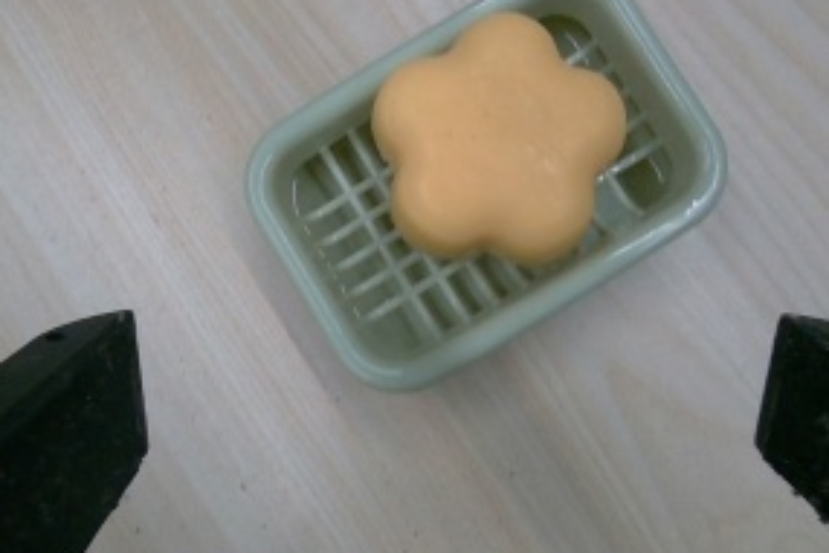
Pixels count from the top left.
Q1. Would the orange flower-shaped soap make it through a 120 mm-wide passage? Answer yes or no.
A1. Yes

